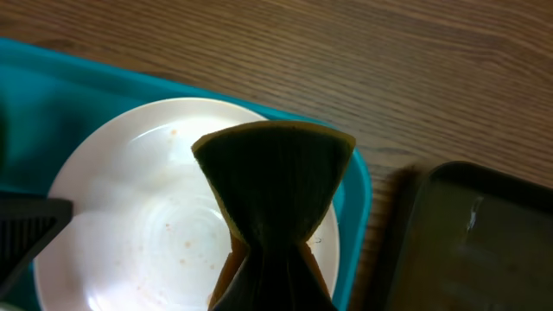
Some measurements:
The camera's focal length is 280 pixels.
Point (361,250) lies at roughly 191 mm from the camera.
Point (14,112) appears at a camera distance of 196 mm.
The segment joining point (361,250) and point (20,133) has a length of 251 mm.
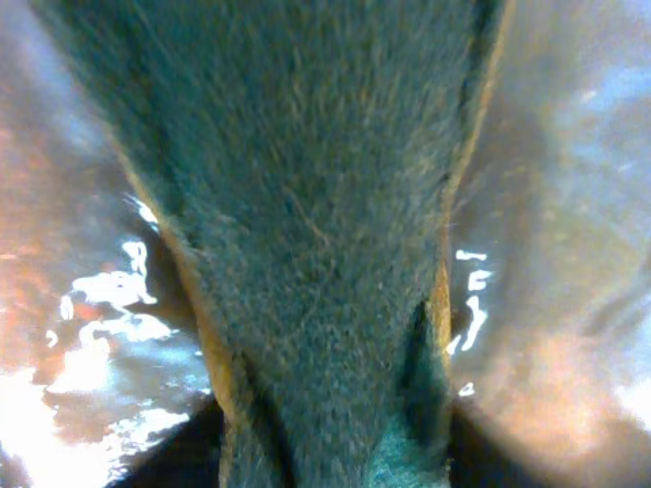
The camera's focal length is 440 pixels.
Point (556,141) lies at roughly 80 mm from the camera.
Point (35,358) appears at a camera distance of 94 mm.
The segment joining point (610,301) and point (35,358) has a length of 128 mm.
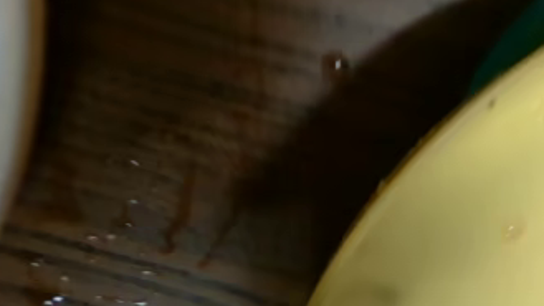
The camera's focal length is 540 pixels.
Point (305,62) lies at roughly 114 mm from the camera.
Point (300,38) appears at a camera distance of 113 mm.
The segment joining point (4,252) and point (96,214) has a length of 23 mm.
